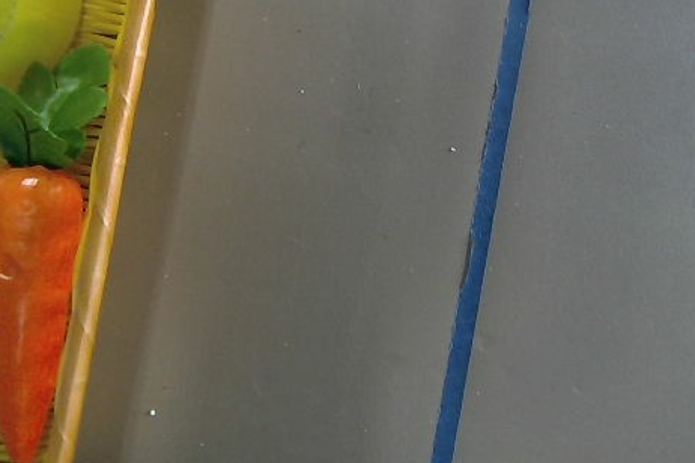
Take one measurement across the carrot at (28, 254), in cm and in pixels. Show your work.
Physical span: about 17.9 cm
Edge pixels: (10, 456), (45, 68)
Span in the image = sqrt((45 - 10)^2 + (456 - 68)^2) = 390 px
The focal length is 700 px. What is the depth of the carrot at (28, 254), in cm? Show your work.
Depth = focal length * physical span / span in the image = 700 * 17.9 / 390 = 32.1 cm
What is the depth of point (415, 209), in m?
0.332
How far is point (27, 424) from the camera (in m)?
0.315
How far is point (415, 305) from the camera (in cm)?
33.2
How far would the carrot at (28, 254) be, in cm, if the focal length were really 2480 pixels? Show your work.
Depth = focal length * physical span / span in the image = 2480 * 17.9 / 390 = 113.8 cm
